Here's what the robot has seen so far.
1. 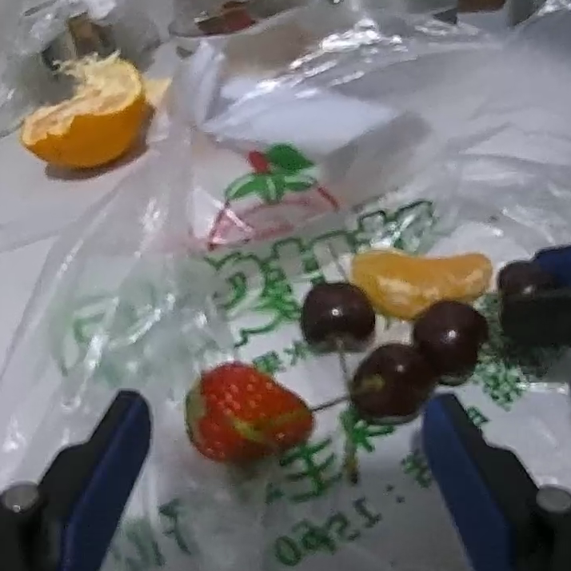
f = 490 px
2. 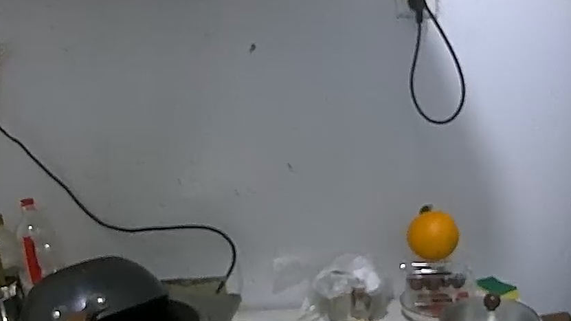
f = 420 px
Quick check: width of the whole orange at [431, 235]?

96 millimetres

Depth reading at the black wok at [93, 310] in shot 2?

550 millimetres

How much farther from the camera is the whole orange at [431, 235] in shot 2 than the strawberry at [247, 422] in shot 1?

578 millimetres

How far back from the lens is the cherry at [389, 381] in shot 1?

148 millimetres

